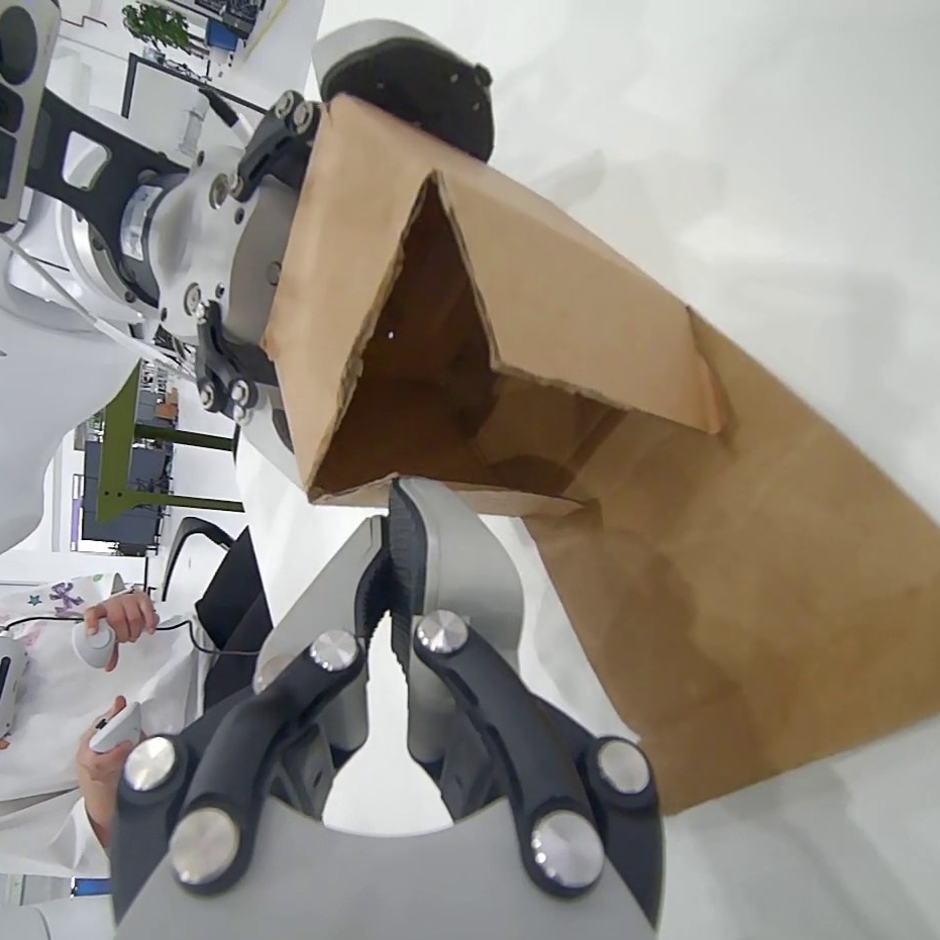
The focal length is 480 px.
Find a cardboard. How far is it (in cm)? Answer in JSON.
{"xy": [763, 605], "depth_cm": 10.4}
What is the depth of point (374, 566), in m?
0.105
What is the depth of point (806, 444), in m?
0.099
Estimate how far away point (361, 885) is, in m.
0.057
